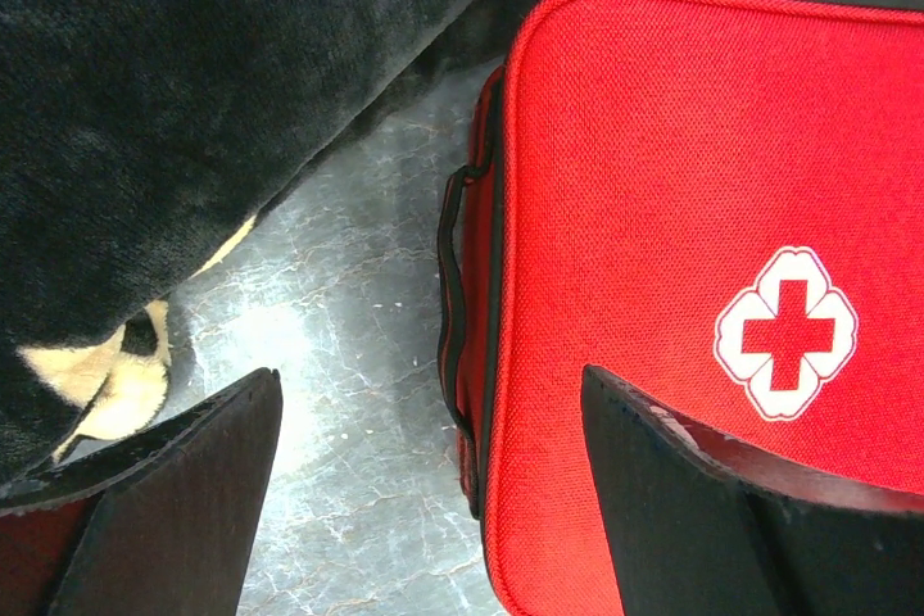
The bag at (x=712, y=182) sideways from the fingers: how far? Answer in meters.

Right 0.104 metres.

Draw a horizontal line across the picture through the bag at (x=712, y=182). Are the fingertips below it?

Yes.

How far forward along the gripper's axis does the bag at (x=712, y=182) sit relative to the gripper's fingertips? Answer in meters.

0.083 metres.

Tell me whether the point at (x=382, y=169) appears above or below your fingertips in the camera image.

Above.

